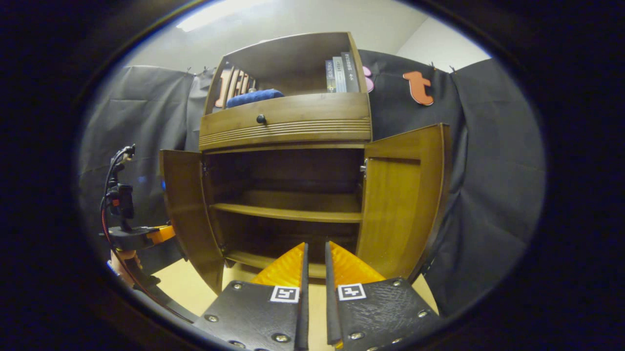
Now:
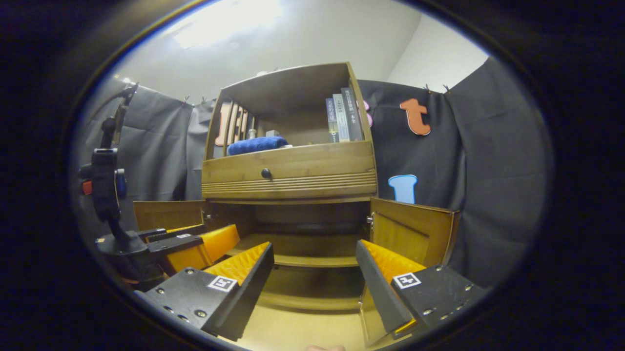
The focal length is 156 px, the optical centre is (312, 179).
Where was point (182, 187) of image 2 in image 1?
[181, 147]
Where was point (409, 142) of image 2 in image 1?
[410, 109]
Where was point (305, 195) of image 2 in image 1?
[299, 139]
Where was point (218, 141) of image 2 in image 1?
[217, 103]
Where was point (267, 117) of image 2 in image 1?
[267, 80]
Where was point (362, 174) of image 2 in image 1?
[356, 121]
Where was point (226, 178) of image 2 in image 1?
[223, 129]
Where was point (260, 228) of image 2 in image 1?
[256, 184]
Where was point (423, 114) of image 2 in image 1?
[426, 86]
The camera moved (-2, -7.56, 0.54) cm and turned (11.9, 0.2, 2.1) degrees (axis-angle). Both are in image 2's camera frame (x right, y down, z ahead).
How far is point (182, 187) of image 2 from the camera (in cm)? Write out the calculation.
In image 1: (181, 147)
Lens distortion: too large to triangulate
Depth ≈ 65.1 cm
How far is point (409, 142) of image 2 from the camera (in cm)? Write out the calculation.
In image 1: (410, 109)
Lens distortion: too large to triangulate
Depth ≈ 73.4 cm
